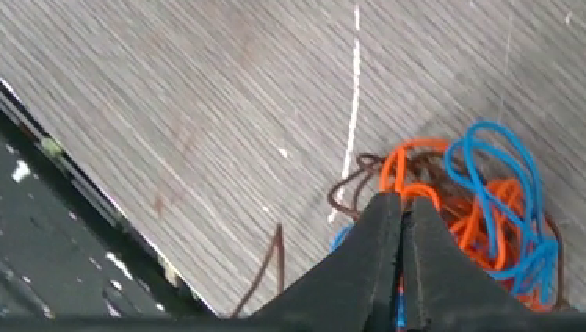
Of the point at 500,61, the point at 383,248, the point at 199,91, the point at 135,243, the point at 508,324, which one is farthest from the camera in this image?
the point at 135,243

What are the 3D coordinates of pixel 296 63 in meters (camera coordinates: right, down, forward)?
(0.002, -0.038, 0.251)

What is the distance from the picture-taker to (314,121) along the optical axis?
252 mm

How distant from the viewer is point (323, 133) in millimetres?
251

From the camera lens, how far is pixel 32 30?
292mm

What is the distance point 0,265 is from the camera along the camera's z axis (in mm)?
312

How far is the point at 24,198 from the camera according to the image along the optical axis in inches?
11.96

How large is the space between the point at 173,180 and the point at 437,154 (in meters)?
0.108

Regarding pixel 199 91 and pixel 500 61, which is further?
pixel 199 91

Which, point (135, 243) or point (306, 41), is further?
point (135, 243)

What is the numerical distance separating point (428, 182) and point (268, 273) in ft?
0.250

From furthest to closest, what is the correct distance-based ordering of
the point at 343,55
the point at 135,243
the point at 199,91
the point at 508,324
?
the point at 135,243, the point at 199,91, the point at 343,55, the point at 508,324

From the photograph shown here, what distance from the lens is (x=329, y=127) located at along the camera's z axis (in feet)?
0.820

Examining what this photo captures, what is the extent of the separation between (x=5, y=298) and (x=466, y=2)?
229 millimetres

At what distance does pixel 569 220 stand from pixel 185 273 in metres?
0.150

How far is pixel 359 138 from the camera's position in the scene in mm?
246

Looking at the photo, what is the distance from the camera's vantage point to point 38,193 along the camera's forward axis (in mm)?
301

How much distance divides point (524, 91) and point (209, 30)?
0.120m

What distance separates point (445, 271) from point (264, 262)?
0.572 feet

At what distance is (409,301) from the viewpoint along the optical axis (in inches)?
3.49

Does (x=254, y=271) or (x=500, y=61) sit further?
(x=254, y=271)

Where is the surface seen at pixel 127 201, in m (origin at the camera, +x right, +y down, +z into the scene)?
(-0.064, 0.014, 0.287)

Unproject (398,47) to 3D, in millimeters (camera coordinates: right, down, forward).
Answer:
(38, -42, 236)
